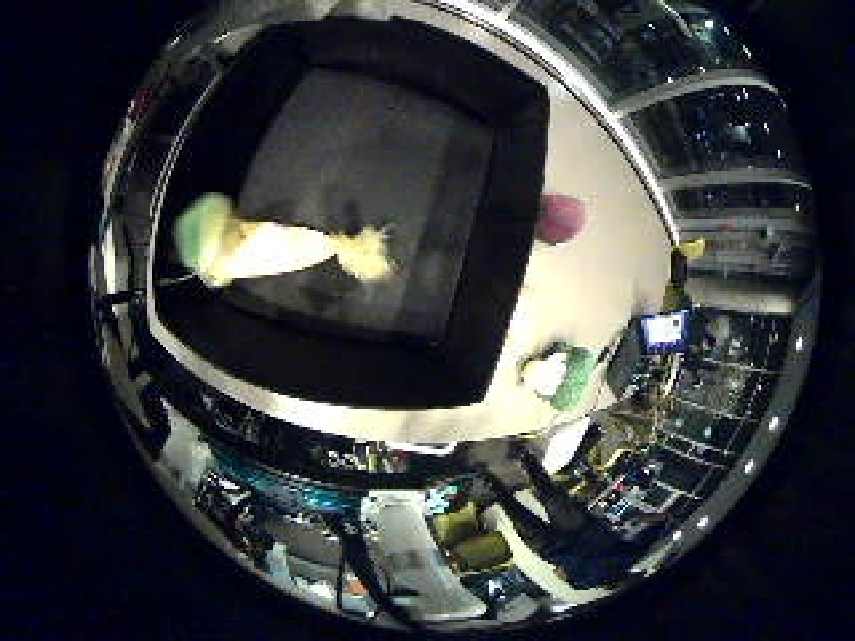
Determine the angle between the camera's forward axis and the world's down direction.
24°
